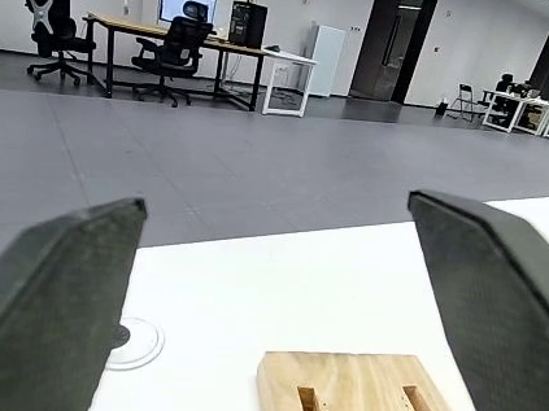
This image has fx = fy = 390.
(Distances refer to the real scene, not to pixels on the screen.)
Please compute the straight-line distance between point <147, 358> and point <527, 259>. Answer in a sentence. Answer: The distance is about 32.0 centimetres.
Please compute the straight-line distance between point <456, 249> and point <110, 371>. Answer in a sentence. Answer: The distance is about 30.5 centimetres.
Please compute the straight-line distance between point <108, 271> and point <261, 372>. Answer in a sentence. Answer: The distance is about 26.3 centimetres.
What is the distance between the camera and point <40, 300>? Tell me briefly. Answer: Looks like 5.7 centimetres.
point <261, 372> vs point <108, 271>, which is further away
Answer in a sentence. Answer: That's point <261, 372>.
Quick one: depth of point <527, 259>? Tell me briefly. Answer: About 6.3 centimetres.
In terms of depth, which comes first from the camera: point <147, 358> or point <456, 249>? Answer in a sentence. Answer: Point <456, 249> sits closer.
